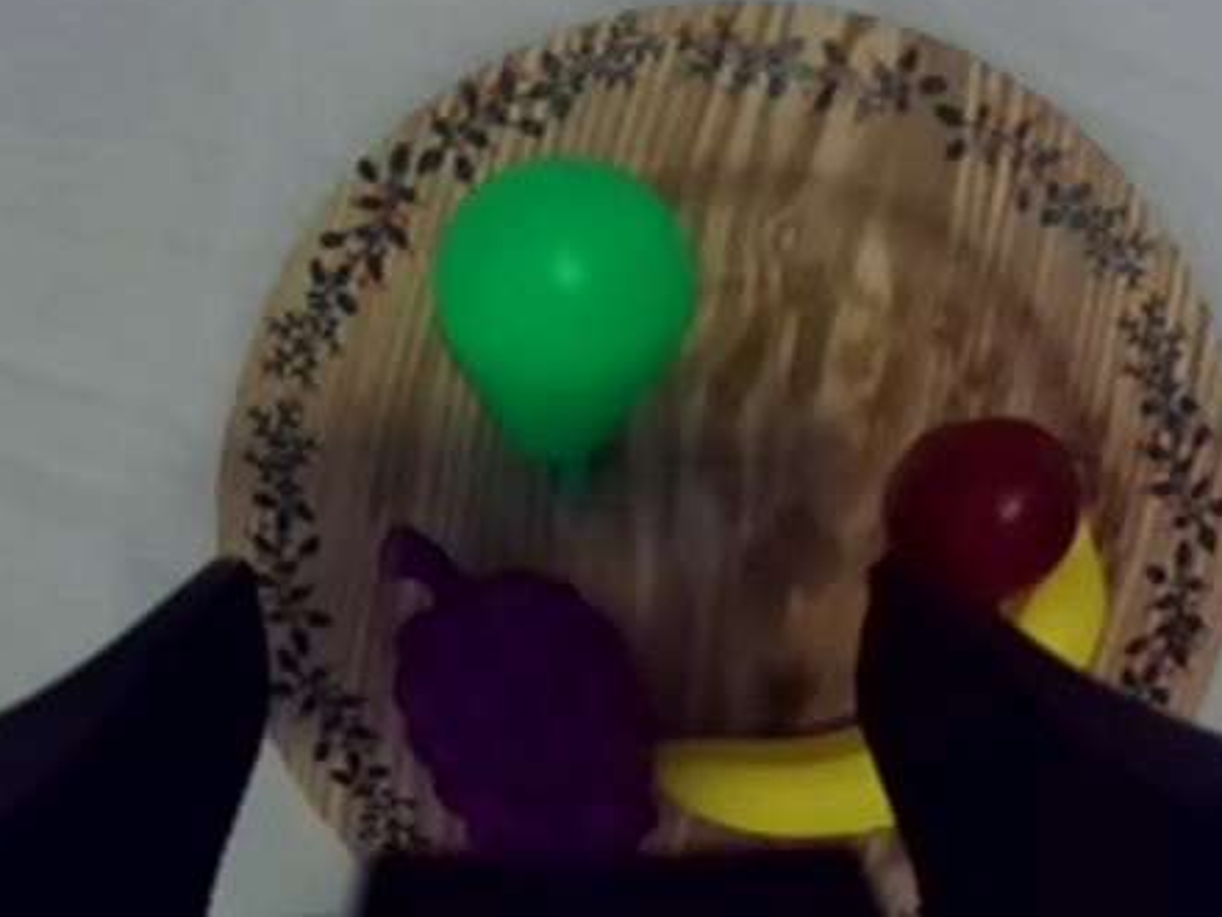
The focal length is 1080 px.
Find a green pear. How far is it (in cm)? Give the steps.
Location: (562, 304)
Endpoints: (479, 393), (643, 183)
Size in the image = sqrt((643 - 479)**2 + (393 - 183)**2) = 266 px
Physical size ~ 7.1 cm
Distance from the camera = focal length * physical size / size in the image = 1080 * 7.1 / 266 = 28.8 cm
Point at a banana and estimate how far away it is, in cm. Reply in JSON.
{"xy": [809, 771], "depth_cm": 30.0}
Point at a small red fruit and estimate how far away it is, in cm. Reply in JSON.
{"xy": [984, 509], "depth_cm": 27.8}
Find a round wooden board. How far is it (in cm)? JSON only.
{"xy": [809, 262], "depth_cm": 32.1}
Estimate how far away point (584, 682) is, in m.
0.286
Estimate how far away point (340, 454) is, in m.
0.333
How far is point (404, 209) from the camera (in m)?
0.331
